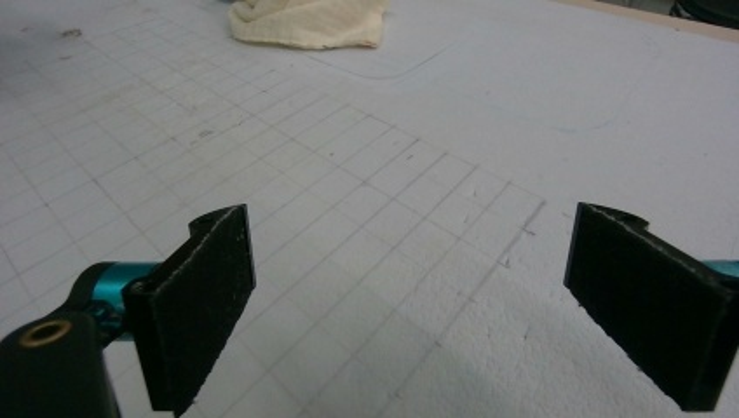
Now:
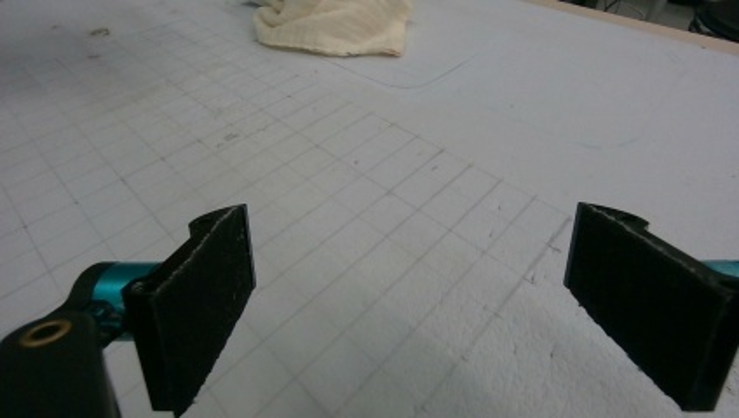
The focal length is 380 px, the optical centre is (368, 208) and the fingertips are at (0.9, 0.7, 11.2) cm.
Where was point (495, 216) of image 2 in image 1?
[470, 203]
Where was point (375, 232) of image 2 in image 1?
[350, 222]
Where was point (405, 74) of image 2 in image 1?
[381, 65]
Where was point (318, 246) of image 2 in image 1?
[292, 238]
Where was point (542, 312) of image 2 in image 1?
[516, 295]
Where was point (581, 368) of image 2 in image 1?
[554, 348]
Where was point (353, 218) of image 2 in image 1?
[328, 209]
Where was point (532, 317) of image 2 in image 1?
[506, 301]
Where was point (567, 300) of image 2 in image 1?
[542, 283]
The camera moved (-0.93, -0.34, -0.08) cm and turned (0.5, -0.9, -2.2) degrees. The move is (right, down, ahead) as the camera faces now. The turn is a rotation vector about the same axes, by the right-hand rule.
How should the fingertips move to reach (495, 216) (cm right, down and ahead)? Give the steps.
Match in image 1: (470, 203)
Lens distortion: small
Without the rotation = (470, 203) rotated by (-0.5, 0.9, 2.2) degrees = (476, 210)
Shift in x = 476 - 495 = -19 px
Pixels from centre = 476 - 368 = 108 px
Depth = (focal length · move right - pixels from centre · move ahead) / shift = (380 · (-0.93) - 108 · (-0.08)) / (-19) = (-353.4 - (-8.64)) / (-19) = -344.76 / (-19) = 18.1 cm
Right of the camera = (x - centre x) · depth / focal length = (495 - 368) · 18.1 / 380 = 6.0 cm
Down from the camera = (y - centre y) · depth / focal length = (216 - 208) · 18.1 / 380 = 0.4 cm
Offset = (right, down, depth) - fingertips = (6.0, 0.4, 18.1) - (0.9, 0.7, 11.2) = (5.1, -0.3, 6.9) cm
Between the fingers? no
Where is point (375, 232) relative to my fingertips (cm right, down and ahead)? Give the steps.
Match in image 1: (350, 222)
Lens distortion: small
Without the rotation = (350, 222) rotated by (-0.5, 0.9, 2.2) degrees = (355, 225)
Shift in x = 355 - 375 = -20 px
Pixels from centre = 355 - 368 = -13 px
Depth = (focal length · move right - pixels from centre · move ahead) / shift = (380 · (-0.93) - (-13) · (-0.08)) / (-20) = (-353.4 - 1.04) / (-20) = -354.44 / (-20) = 17.7 cm
Right of the camera = (x - centre x) · depth / focal length = (375 - 368) · 17.7 / 380 = 0.3 cm
Down from the camera = (y - centre y) · depth / focal length = (232 - 208) · 17.7 / 380 = 1.1 cm
Offset = (right, down, depth) - fingertips = (0.3, 1.1, 17.7) - (0.9, 0.7, 11.2) = (-0.6, 0.4, 6.5) cm
Between the fingers? no
